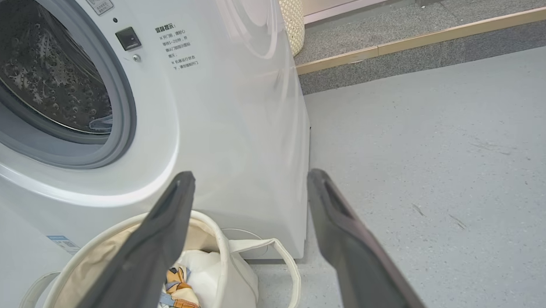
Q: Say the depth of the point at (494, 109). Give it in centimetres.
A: 72.4 centimetres
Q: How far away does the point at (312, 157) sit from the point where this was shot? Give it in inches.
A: 31.0 inches
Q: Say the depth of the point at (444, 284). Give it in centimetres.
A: 48.2 centimetres
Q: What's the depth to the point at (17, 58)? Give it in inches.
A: 19.0 inches
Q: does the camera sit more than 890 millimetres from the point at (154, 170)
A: no
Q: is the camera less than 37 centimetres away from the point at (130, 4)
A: yes
